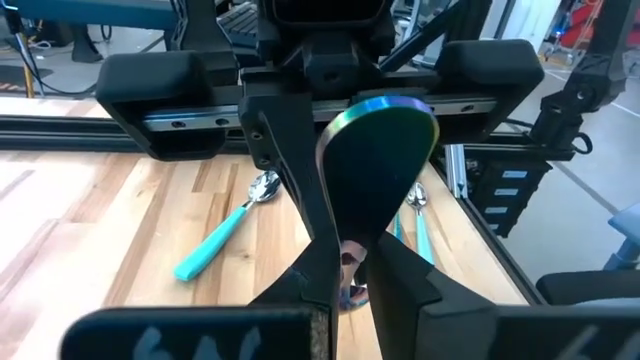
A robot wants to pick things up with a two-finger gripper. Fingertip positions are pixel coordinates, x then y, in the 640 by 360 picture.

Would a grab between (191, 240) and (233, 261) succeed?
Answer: Yes

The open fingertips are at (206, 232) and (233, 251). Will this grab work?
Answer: Yes

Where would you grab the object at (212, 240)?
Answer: [[205, 235], [234, 247]]

